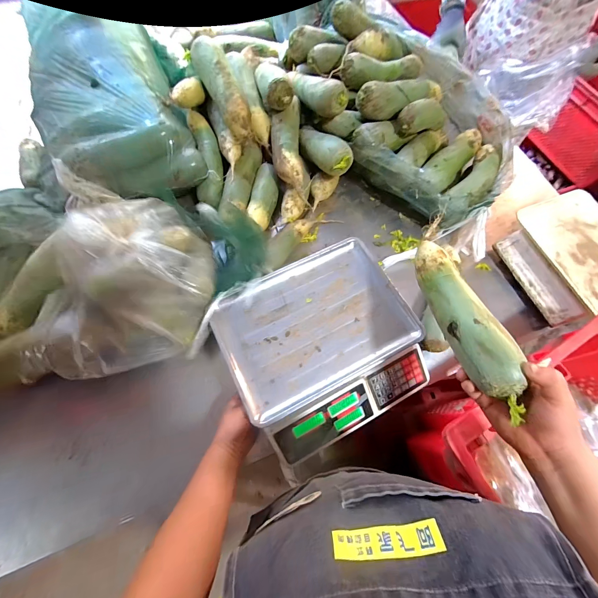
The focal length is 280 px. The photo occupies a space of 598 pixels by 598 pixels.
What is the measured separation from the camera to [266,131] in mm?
685

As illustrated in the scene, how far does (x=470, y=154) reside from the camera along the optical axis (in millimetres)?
700

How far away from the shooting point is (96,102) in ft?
1.85

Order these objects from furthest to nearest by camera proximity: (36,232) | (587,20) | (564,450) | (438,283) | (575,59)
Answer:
(587,20) → (575,59) → (36,232) → (438,283) → (564,450)

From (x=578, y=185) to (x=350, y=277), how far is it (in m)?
1.82

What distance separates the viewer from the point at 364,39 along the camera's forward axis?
0.70 metres

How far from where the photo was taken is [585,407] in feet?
2.00

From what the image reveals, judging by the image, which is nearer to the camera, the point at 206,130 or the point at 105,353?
the point at 105,353

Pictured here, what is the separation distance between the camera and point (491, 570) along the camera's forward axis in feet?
0.60

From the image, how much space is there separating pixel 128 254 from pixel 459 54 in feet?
3.40

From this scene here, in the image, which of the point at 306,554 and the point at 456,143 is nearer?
the point at 306,554

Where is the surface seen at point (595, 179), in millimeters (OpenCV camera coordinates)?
(1508, -610, 1426)

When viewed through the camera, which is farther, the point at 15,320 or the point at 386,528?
the point at 15,320

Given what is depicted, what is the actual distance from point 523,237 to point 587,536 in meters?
0.58

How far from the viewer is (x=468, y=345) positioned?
339 millimetres

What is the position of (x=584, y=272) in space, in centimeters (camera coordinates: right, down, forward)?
(62.0, -5.7, 60.9)

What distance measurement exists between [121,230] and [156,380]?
13.67 inches

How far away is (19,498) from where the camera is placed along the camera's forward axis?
0.48m

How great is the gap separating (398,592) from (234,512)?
3.784 feet

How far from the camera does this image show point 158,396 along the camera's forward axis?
0.62 meters

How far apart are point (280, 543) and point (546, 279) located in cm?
73.7

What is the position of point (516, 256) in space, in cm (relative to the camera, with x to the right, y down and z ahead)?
(51.4, -10.0, 66.3)

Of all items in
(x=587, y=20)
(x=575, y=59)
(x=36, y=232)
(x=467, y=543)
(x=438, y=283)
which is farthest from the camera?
(x=587, y=20)
